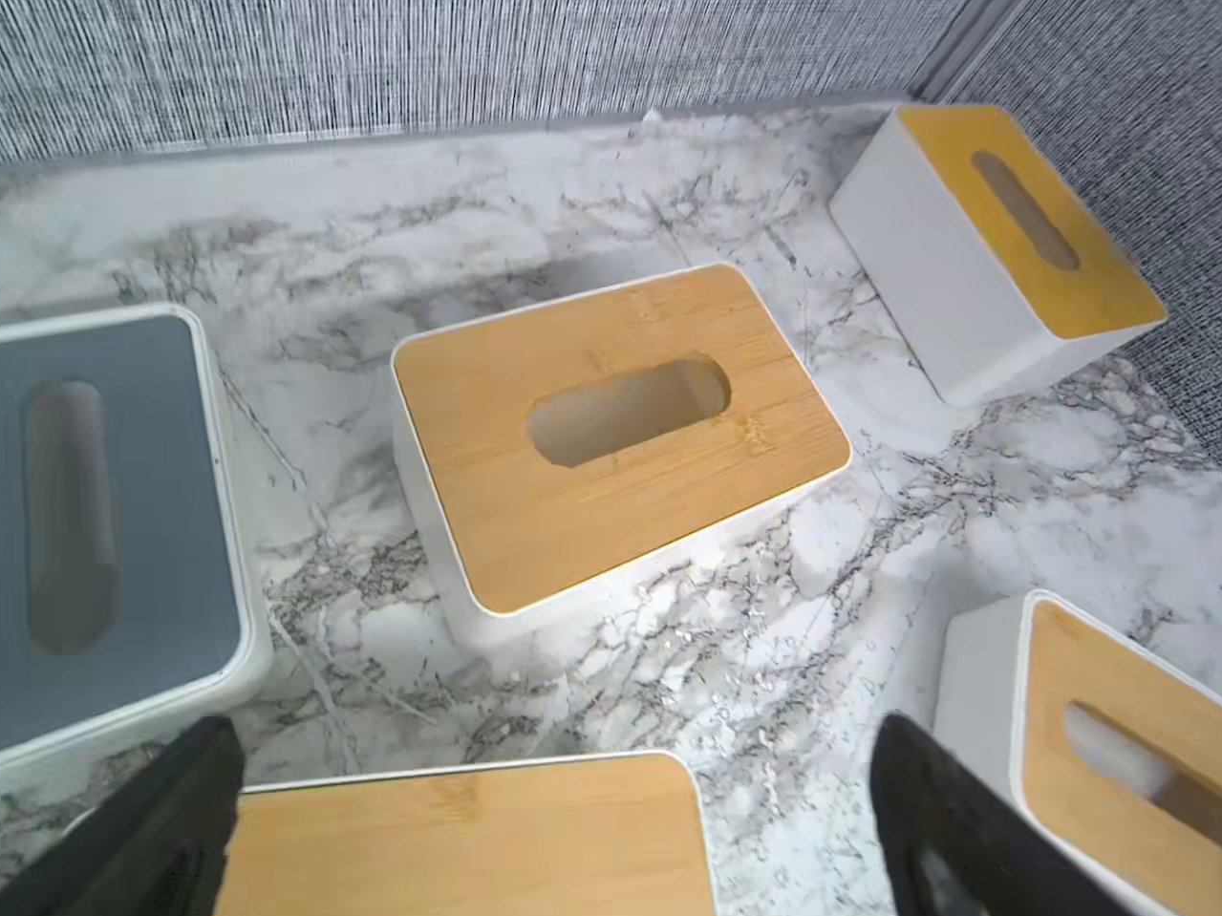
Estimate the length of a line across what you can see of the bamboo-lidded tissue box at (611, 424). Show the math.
Real span ≈ 13.0 cm
Edges: (569, 297), (659, 567)
Span in the image = √((659 - 569)² + (567 - 297)²) = 285 px
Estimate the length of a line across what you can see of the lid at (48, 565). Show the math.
Real span ≈ 17.0 cm
Edges: (9, 328), (75, 724)
Span in the image = √((75 - 9)² + (724 - 328)²) = 401 px
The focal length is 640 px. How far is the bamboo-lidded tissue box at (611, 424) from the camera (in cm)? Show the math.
Depth = focal length × real span / span in the image = 640 × 13.0 / 285 = 29.2 cm
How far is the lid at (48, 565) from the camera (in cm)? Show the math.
Depth = focal length × real span / span in the image = 640 × 17.0 / 401 = 27.1 cm
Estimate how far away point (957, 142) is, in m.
0.49
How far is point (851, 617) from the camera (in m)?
0.39
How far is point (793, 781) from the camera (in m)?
0.34
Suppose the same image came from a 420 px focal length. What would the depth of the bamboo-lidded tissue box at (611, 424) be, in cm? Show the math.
Depth = focal length × real span / span in the image = 420 × 13.0 / 285 = 19.2 cm
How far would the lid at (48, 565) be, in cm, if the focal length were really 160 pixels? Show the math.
Depth = focal length × real span / span in the image = 160 × 17.0 / 401 = 6.8 cm
